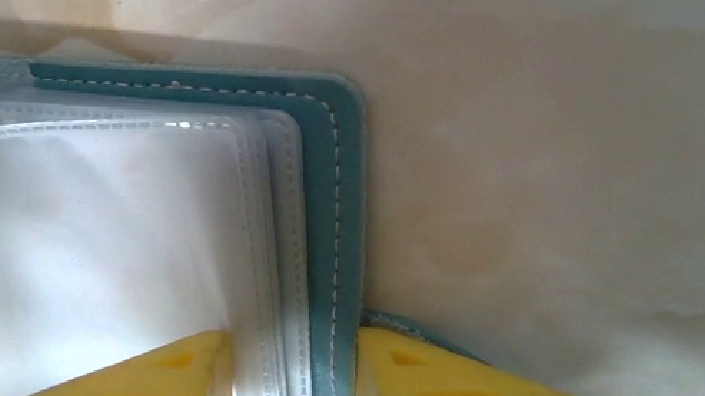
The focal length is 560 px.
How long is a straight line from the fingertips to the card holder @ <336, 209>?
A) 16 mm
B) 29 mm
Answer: B
